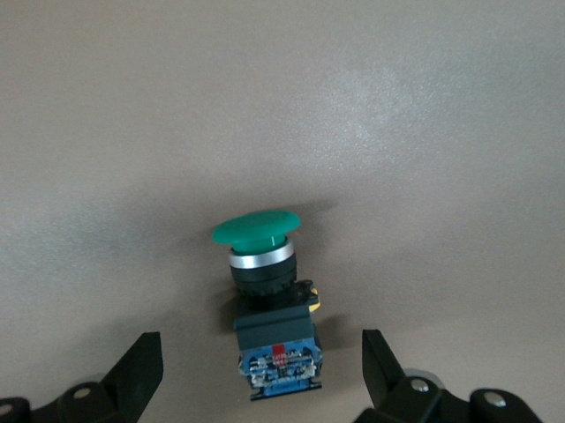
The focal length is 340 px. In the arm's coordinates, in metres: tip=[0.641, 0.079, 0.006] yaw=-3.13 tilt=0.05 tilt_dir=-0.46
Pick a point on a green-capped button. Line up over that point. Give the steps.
Green-capped button: pixel (265, 290)
Spot straight below the gripper: (262, 337)
Error right in the image ~ 0.002 m
Error up in the image ~ 0.026 m
Image right, in the arm's axes = (cos(yaw), sin(yaw)) = (cos(-3.13), sin(-3.13)) = (-1.000, -0.012)
Image up, in the arm's axes = (-sin(yaw), cos(yaw)) = (0.012, -1.000)
Move = error right * image right + error up * image up = 0.002 * (-1.000, -0.012) + 0.026 * (0.012, -1.000) = (-0.002, -0.026) m
New position = tip + move = (0.641, 0.079) + (-0.002, -0.026) = (0.639, 0.053) m
Length of the move = sqrt((-0.002)**2 + (-0.026)**2) = 0.026 m
Lined up already (within 0.02 m)? 0.026 >= 0.02, so no
